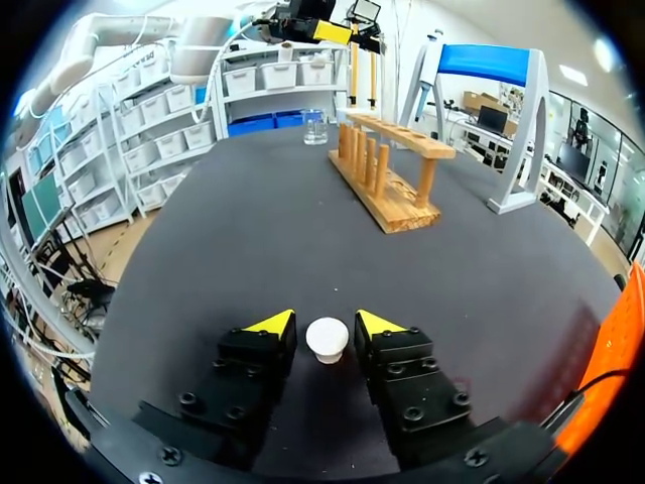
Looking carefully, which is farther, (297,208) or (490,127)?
(490,127)

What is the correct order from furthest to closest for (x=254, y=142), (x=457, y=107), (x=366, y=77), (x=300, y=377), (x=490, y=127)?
(x=366, y=77)
(x=457, y=107)
(x=490, y=127)
(x=254, y=142)
(x=300, y=377)

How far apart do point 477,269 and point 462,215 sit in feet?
0.31

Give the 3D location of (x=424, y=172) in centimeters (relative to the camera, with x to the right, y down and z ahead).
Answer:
(9.3, -5.9, 18.1)

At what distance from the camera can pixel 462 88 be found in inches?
85.42

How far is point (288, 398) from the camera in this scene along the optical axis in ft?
0.28

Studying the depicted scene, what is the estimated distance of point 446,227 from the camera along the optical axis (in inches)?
7.97

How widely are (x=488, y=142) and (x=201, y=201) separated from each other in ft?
11.59

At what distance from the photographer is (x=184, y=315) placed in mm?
125

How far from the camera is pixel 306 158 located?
384 millimetres

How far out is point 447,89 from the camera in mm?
2168

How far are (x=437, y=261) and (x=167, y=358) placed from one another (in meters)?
0.22

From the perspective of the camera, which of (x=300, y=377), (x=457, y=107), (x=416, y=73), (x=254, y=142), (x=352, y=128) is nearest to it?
(x=300, y=377)

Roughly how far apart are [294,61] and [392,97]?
1830 millimetres

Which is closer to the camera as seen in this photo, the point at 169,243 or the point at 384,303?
the point at 384,303

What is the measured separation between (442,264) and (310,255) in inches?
4.45

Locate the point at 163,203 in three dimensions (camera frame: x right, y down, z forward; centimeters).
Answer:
(-170.0, -33.8, 172.5)

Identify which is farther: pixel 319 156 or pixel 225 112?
pixel 225 112

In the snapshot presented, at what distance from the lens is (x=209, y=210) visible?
247 millimetres

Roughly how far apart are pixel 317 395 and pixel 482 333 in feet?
0.37

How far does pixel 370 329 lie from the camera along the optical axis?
0.284ft

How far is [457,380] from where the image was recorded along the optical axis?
0.277 ft

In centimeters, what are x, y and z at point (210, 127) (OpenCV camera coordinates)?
(-106.7, -98.9, 155.3)
